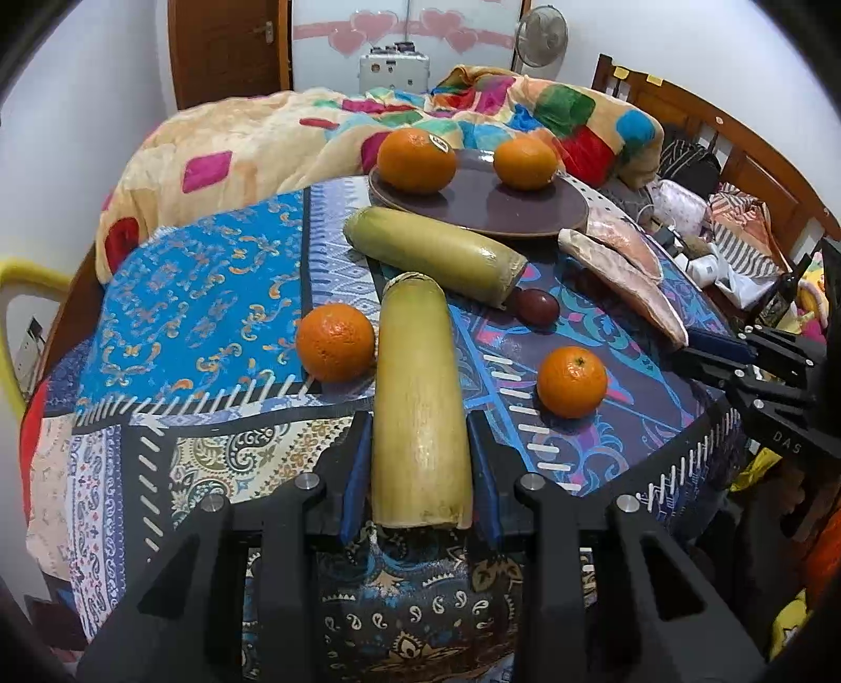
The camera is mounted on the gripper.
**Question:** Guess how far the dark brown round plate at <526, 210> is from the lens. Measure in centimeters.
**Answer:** around 25.6 cm

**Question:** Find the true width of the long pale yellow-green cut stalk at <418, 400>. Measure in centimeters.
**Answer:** around 3.2 cm

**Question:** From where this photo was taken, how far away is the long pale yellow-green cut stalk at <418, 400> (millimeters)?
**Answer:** around 108 mm

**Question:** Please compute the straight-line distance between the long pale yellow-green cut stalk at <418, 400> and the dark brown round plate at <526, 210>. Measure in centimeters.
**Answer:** around 21.9 cm

